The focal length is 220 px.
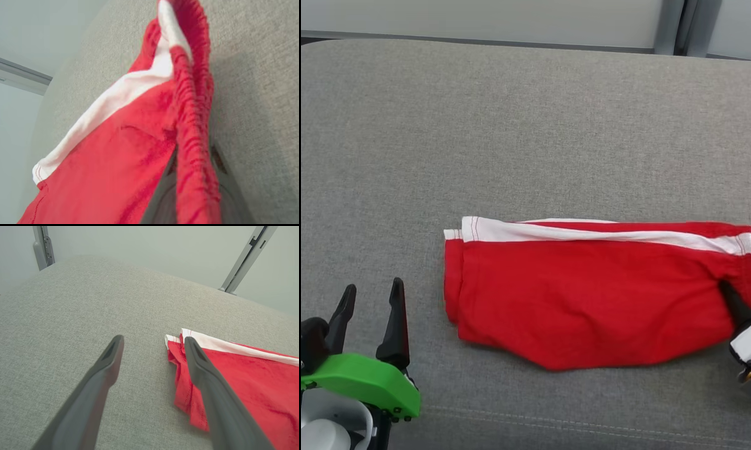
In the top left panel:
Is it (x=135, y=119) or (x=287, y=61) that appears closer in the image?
(x=287, y=61)

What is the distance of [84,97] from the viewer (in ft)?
1.067

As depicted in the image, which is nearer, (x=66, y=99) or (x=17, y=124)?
(x=66, y=99)

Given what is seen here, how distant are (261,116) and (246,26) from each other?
2.22 inches

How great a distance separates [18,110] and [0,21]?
32.4 cm

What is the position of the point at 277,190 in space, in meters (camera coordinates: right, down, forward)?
(0.057, 0.036, 0.087)

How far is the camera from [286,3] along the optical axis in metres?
0.104

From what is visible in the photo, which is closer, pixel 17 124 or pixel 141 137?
pixel 141 137

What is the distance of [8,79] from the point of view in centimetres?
101.1

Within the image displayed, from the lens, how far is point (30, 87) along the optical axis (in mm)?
1056

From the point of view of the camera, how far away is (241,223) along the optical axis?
0.184 ft

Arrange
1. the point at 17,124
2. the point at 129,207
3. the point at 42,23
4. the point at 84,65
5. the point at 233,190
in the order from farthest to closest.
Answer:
the point at 17,124
the point at 42,23
the point at 84,65
the point at 129,207
the point at 233,190

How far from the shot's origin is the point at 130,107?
149 millimetres

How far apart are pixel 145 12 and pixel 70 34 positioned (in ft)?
2.297

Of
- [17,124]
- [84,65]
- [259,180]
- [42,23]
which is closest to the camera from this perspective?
[259,180]

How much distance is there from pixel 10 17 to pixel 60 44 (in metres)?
0.173

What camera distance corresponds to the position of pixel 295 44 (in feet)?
0.313

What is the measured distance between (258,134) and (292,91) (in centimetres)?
2.6

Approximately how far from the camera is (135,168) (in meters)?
0.141

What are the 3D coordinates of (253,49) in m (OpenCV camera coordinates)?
(0.057, -0.035, 0.113)

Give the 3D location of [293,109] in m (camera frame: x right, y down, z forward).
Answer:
(0.065, -0.001, 0.089)

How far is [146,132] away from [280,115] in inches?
3.06

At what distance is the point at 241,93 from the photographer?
0.112m
